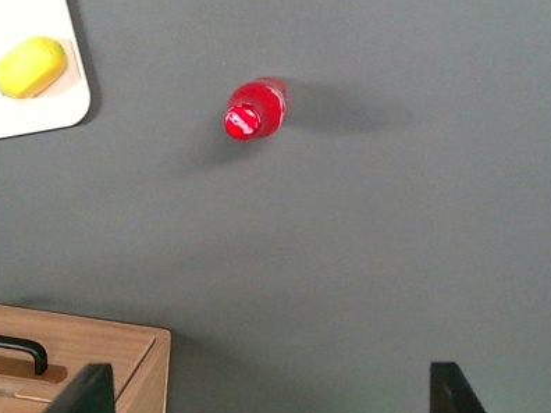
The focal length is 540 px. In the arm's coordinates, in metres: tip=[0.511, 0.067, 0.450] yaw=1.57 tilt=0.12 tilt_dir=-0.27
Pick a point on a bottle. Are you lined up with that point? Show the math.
Bottle: pixel (258, 103)
Spot straight below the gripper: (305, 136)
Offset right in the image ≈ -0.034 m
Offset up in the image ≈ 0.051 m
Image right, in the arm's axes = (cos(yaw), sin(yaw)) = (cos(1.57), sin(1.57)) = (0.001, 1.000)
Image up, in the arm's axes = (-sin(yaw), cos(yaw)) = (-1.000, 0.001)
Move = offset right * image right + offset up * image up = -0.034 * (0.001, 1.000) + 0.051 * (-1.000, 0.001) = (-0.051, -0.034) m
Target = tip + move = (0.511, 0.067) + (-0.051, -0.034) = (0.460, 0.033) m
Length of the move = sqrt((-0.051)^2 + (-0.034)^2) = 0.061 m
Lined up (within 0.02 m)? 0.061 >= 0.02, so no
